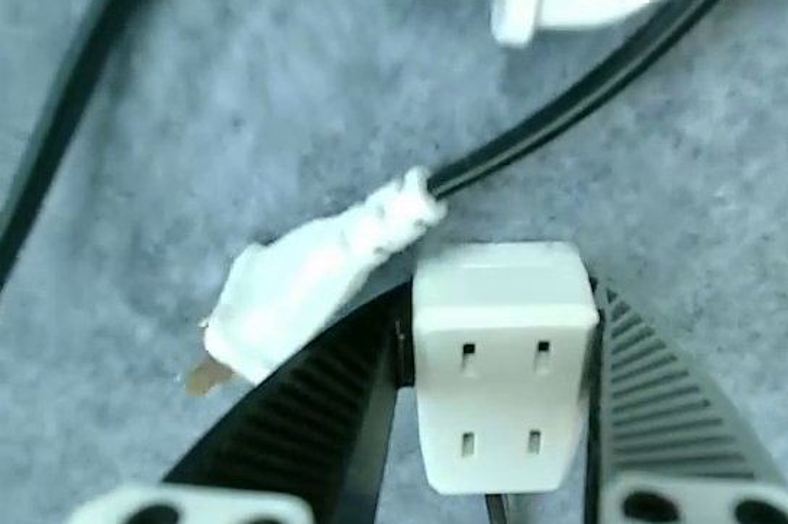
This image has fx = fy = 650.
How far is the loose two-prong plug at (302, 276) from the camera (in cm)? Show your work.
Actual size ≈ 1.7 cm
Edge pixels: (271, 243), (336, 312)
Size in pixels = √((336 - 271)² + (312 - 243)²) = 95 px
Distance from the camera = focal length × actual size / size in pixels = 650 × 1.7 / 95 = 11.6 cm
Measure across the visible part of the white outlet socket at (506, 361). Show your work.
Actual size ≈ 5.1 cm
Edge pixels: (506, 242), (506, 492)
Size in pixels = 492 - 242 = 250 px
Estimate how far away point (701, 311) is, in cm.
13.2
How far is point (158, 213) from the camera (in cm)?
11.6
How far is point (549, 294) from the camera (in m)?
0.111
